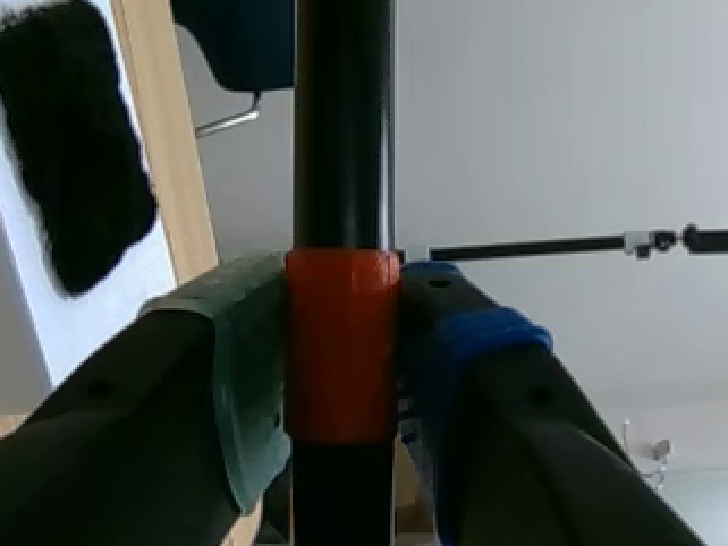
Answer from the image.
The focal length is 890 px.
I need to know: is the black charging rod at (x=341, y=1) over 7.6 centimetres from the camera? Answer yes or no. yes
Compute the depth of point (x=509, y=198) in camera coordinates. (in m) 1.933 metres
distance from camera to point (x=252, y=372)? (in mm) 109 millimetres
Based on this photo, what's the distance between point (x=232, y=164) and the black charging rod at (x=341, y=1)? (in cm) 173.9 centimetres
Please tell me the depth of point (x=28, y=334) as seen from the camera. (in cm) 30.3 centimetres
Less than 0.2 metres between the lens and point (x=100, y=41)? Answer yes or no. no
